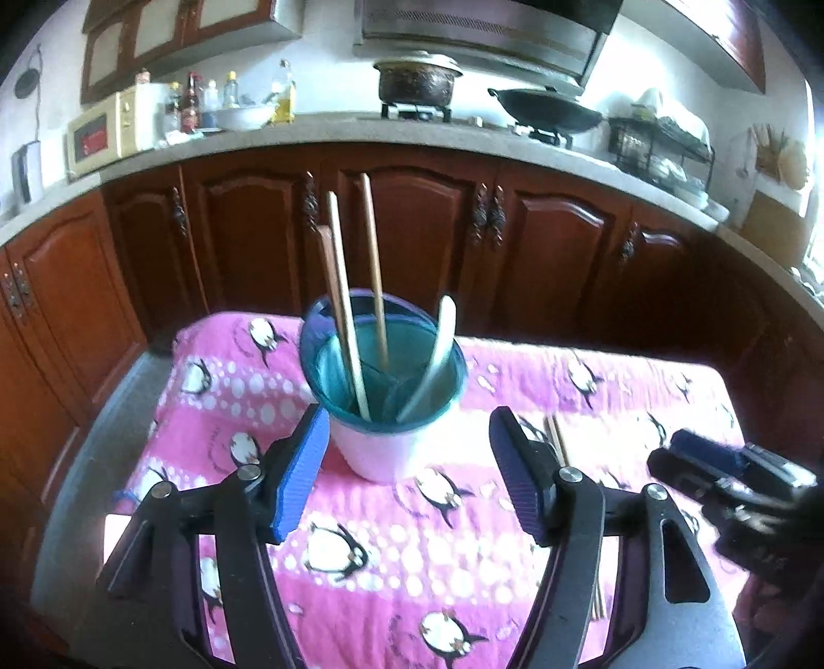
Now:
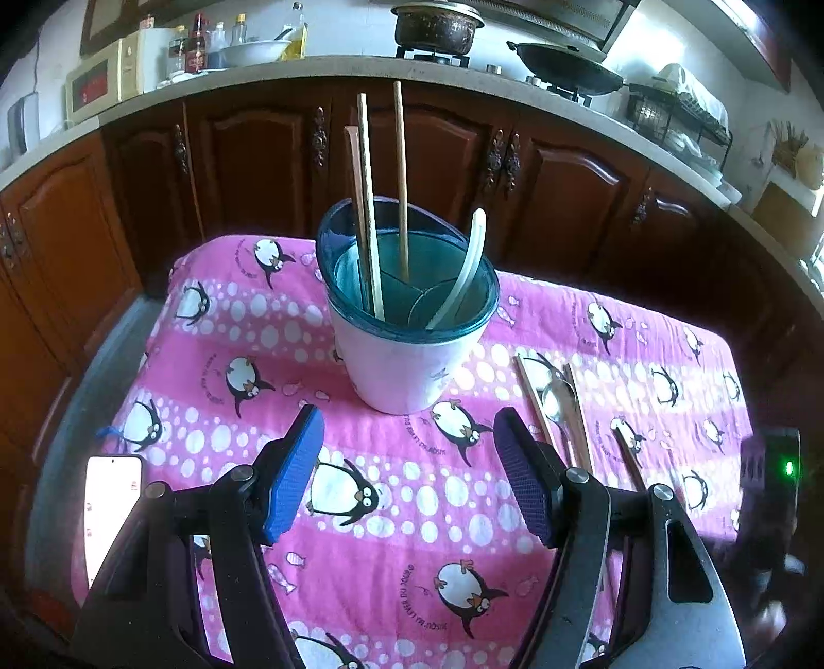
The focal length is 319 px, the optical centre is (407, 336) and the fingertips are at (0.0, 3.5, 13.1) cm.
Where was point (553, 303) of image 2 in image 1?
[533, 367]
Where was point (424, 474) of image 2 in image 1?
[409, 536]
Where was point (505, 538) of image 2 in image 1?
[485, 590]
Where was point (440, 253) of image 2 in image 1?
[415, 339]
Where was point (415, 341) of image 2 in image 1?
[388, 432]
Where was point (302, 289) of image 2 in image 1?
[295, 368]
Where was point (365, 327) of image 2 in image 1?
[345, 422]
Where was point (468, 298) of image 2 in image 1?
[441, 382]
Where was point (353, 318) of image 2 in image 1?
[334, 415]
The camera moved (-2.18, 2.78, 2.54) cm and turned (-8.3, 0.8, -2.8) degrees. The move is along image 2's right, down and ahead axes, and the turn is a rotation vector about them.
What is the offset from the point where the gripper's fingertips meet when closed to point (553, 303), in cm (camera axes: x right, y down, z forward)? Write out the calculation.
In image 1: (533, 367)
Lens distortion: too large to triangulate
Estimated depth ≈ 31.9 cm
Right of the camera ≈ 15.9 cm
Down from the camera ≈ -3.6 cm
From the fingertips = (right, down, depth) - fingertips = (15.9, -3.6, 31.9) - (0.0, 3.5, 13.1) = (15.9, -7.1, 18.8) cm
If I closed now, would that point be between the fingertips? no
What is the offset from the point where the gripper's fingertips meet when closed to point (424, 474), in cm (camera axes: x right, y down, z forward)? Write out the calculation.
In image 1: (409, 536)
Lens distortion: too large to triangulate
Estimated depth ≈ 22.4 cm
Right of the camera ≈ 1.3 cm
Down from the camera ≈ 10.4 cm
From the fingertips = (right, down, depth) - fingertips = (1.3, 10.4, 22.4) - (0.0, 3.5, 13.1) = (1.3, 6.9, 9.3) cm
If I closed now, would that point be between the fingertips? no
